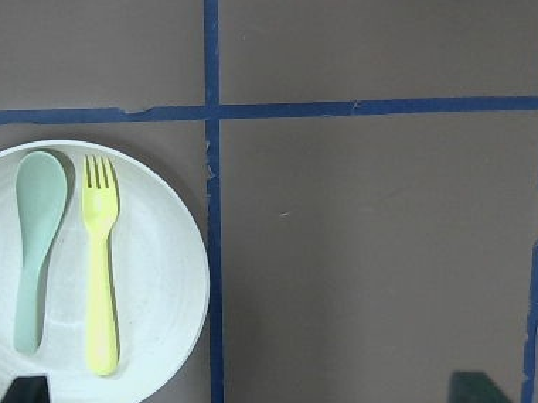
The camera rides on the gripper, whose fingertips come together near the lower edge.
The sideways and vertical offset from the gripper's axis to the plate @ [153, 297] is 5 cm left and 8 cm down.
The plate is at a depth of 48 cm.
